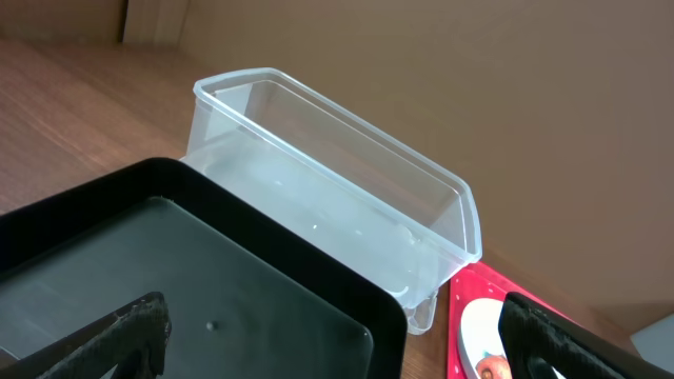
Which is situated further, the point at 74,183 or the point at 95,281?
the point at 74,183

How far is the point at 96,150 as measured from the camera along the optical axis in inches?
13.39

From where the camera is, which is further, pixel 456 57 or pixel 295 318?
pixel 456 57

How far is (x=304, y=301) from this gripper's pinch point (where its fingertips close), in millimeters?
222

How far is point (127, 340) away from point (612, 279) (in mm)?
706

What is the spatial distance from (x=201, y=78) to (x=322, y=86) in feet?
0.70

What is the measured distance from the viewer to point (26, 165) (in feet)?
0.94

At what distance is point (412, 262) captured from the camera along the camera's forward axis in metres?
0.32

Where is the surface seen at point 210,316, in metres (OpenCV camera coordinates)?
(-0.095, 0.094, 0.252)

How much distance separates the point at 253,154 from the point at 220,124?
1.59 inches

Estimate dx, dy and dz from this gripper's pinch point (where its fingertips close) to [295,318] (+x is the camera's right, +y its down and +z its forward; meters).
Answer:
(-0.035, 0.074, 0.191)

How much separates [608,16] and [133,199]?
599 mm

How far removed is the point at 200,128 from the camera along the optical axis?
32.8 cm

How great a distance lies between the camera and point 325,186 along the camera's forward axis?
0.31 meters

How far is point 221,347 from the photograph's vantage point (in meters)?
0.24

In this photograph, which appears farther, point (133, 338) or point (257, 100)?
point (257, 100)

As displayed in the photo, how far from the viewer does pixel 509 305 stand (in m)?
0.09

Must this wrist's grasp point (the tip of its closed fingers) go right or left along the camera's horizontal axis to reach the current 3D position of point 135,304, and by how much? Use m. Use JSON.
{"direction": "left", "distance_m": 0.048}

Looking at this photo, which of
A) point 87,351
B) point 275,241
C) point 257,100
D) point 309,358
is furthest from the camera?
point 257,100

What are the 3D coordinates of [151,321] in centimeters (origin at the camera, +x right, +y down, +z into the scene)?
(-4.8, 3.4, 8.6)

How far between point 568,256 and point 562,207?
0.296 ft

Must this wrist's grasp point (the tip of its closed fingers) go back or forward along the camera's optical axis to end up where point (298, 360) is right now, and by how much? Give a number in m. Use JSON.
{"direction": "forward", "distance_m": 0.162}

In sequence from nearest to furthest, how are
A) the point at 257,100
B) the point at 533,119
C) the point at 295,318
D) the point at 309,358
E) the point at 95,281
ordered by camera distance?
the point at 95,281
the point at 309,358
the point at 295,318
the point at 257,100
the point at 533,119

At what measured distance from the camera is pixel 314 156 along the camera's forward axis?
1.611ft

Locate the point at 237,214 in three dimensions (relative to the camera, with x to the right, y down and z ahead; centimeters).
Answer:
(-9.2, 2.2, 31.2)

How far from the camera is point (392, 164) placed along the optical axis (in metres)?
0.47

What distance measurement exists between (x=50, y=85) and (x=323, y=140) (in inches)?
12.85
